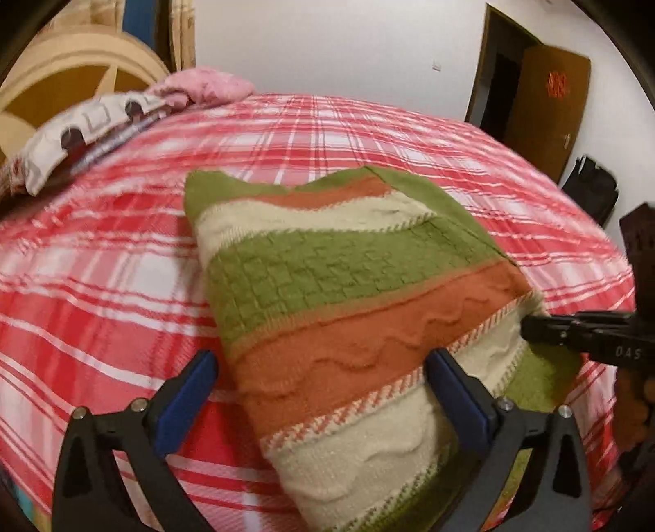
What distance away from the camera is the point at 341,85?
5.156 feet

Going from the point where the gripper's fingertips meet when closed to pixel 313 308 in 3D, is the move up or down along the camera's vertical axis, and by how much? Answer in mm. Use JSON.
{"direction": "up", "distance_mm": 23}

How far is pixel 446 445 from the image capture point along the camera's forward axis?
0.240ft

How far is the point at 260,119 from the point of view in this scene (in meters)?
0.515

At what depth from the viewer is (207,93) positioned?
2.233 feet

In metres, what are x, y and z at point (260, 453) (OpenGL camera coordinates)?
(-0.029, -0.085, -0.097)

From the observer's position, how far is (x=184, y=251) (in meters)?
0.182

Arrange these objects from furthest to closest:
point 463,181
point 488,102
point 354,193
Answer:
point 488,102
point 463,181
point 354,193

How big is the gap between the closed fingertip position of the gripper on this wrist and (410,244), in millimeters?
77

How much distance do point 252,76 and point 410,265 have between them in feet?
6.772

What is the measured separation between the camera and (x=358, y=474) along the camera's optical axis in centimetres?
6.1

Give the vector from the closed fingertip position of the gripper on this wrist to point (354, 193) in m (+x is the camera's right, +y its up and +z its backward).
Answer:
(0.027, 0.102, -0.057)

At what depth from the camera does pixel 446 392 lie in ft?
0.264

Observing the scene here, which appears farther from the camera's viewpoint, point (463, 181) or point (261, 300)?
point (463, 181)

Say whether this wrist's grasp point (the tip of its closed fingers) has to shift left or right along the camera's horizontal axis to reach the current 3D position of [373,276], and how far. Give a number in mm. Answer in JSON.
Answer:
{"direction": "right", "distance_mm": 25}

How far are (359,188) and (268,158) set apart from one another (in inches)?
7.88

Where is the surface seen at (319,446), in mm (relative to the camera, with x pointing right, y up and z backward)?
(0, -51, -64)

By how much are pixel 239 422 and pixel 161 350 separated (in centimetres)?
6.4

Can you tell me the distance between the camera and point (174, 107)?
64.8 cm

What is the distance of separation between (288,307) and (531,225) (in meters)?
0.435

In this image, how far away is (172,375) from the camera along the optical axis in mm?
114

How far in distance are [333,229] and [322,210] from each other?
3.0cm

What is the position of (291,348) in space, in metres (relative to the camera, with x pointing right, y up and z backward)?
(-0.010, -0.024, -0.083)

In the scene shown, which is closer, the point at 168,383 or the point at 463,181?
the point at 168,383

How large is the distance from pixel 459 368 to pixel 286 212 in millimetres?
125

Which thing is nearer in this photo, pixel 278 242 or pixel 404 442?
pixel 404 442

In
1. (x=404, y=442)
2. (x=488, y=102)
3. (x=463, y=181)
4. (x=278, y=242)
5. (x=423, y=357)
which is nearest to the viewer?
(x=404, y=442)
